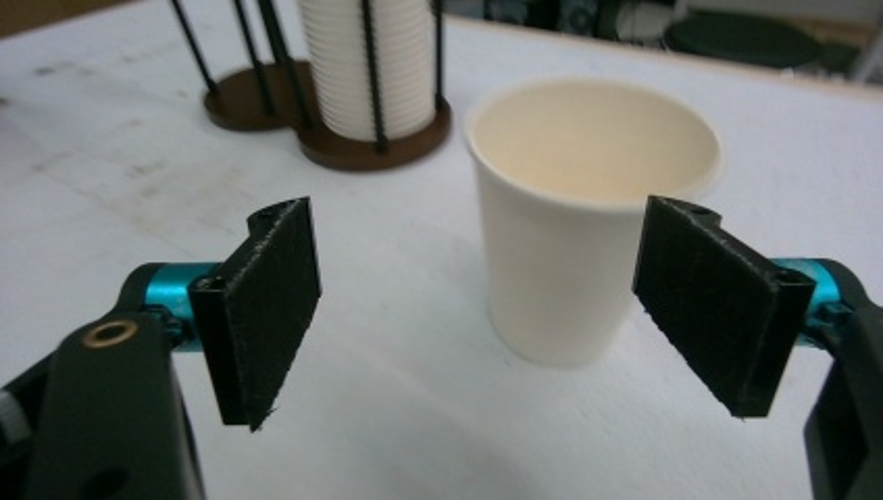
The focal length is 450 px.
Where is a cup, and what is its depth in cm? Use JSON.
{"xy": [584, 144], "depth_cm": 17.1}
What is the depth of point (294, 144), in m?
0.31
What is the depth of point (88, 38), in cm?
49.1
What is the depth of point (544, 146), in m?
0.17
